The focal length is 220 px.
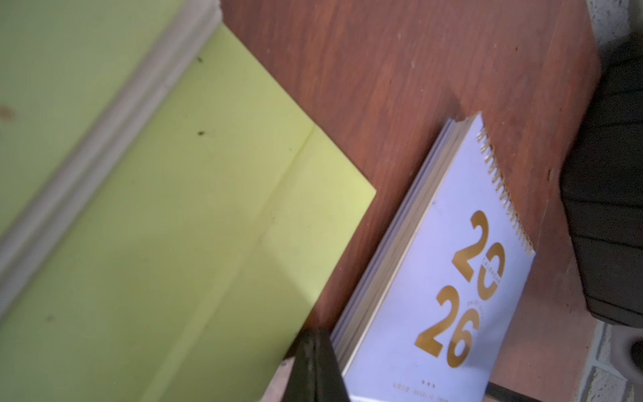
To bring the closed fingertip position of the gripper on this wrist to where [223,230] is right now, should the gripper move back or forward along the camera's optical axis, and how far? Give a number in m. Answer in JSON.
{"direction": "back", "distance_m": 0.023}

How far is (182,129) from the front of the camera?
63 mm

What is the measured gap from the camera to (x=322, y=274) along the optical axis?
95 mm

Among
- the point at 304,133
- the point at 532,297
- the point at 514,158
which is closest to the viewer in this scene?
the point at 304,133

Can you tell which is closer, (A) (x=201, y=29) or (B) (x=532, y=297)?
(A) (x=201, y=29)

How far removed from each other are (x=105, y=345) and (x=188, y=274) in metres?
0.025

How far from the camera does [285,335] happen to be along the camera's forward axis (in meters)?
0.090

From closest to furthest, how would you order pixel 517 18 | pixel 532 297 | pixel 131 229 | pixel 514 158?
1. pixel 131 229
2. pixel 517 18
3. pixel 514 158
4. pixel 532 297

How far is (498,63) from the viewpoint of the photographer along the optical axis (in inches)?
5.50

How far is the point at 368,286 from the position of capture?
0.343 ft

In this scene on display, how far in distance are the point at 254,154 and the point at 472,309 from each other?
0.534 feet

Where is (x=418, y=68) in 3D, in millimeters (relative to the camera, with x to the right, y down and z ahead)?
(48, -60, 107)

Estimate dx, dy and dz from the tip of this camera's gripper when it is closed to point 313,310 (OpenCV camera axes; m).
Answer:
(-0.002, -0.007, 0.001)

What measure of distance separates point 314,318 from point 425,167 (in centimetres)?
8.7

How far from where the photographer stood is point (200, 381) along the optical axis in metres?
0.077

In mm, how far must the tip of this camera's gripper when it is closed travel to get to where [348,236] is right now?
39

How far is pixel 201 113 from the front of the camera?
0.065 m

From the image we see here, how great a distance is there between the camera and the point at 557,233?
9.78 inches

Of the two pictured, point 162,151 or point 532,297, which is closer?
point 162,151

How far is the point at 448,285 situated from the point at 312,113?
0.377ft

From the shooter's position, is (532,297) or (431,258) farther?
(532,297)

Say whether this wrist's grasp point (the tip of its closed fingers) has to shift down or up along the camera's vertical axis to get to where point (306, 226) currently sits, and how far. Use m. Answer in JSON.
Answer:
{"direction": "up", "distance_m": 0.042}

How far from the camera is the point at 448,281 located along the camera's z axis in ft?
0.414

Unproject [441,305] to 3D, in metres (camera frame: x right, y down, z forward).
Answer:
(0.070, 0.054, 0.127)

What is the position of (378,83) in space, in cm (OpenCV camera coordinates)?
(2.6, -4.8, 9.6)

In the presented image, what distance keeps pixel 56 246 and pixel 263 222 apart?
0.050 m
